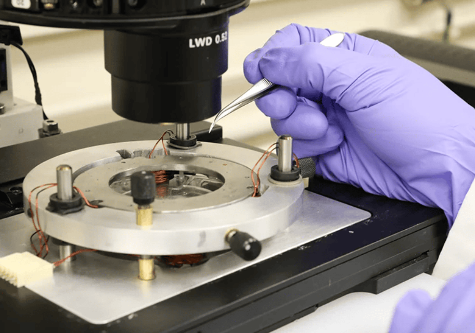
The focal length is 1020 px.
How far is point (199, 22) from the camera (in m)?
0.606
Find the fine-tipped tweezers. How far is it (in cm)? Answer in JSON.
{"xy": [265, 85], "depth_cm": 74.0}
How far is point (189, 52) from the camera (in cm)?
61.0
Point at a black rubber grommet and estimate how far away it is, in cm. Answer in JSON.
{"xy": [65, 204], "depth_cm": 60.0}
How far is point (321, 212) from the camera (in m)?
0.698
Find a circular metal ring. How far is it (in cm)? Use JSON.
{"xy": [166, 222], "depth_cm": 59.3}
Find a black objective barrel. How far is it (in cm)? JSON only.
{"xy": [168, 70], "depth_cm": 60.8}
